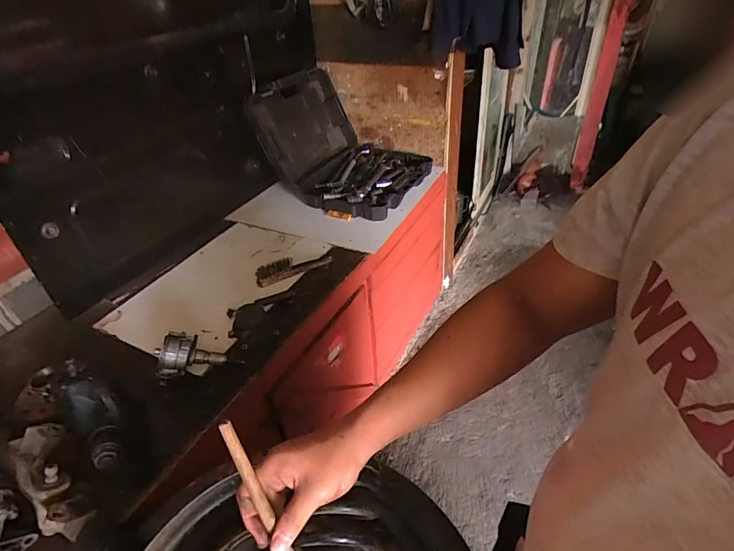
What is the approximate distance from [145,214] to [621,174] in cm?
125.3

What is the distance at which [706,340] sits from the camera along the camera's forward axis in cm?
18.9

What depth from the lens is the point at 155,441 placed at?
76.5 centimetres

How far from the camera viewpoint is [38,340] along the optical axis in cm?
93.7

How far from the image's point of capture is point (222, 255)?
117.1cm

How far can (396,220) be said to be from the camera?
1.27 m

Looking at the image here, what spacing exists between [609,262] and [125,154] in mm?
1114

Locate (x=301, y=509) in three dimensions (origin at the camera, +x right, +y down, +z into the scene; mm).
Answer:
(-56, 201, 348)

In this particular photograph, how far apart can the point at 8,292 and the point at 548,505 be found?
1151 mm

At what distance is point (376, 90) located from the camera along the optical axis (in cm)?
147.0

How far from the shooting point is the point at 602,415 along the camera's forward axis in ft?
0.88

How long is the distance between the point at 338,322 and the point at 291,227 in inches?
14.56

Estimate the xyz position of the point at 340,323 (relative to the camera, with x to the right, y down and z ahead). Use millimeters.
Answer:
(-72, 129, 1096)

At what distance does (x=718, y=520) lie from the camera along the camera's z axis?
18.5cm

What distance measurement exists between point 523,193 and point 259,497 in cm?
249.9

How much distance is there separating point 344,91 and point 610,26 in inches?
55.88

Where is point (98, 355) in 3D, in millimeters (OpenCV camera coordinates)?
(-674, 200, 1013)

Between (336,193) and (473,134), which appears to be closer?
(336,193)

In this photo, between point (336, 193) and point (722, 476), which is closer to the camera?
point (722, 476)

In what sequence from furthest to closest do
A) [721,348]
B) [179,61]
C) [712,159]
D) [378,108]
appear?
[378,108] > [179,61] > [712,159] > [721,348]

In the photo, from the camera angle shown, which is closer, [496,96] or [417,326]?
[417,326]

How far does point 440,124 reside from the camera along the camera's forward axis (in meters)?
1.44

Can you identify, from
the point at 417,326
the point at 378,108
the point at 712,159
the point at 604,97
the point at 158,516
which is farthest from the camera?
the point at 604,97
